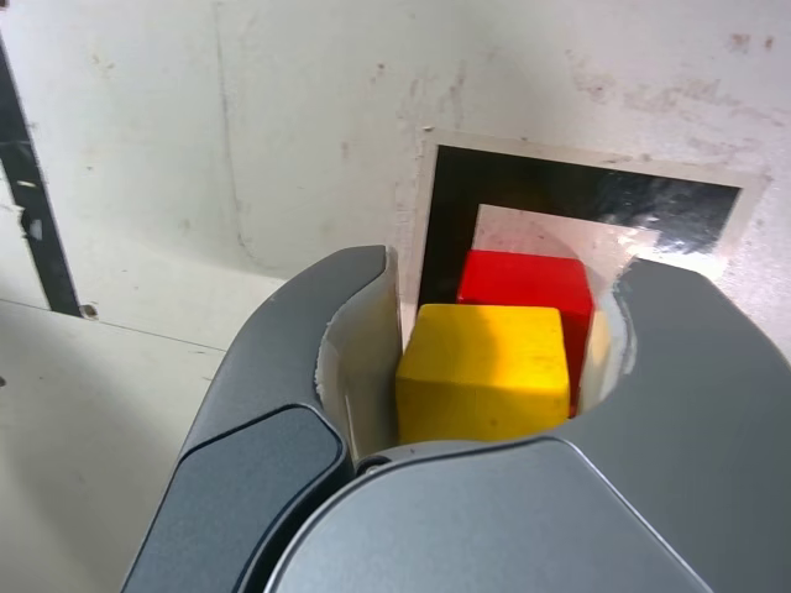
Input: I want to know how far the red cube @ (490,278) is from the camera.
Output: 6.3 inches
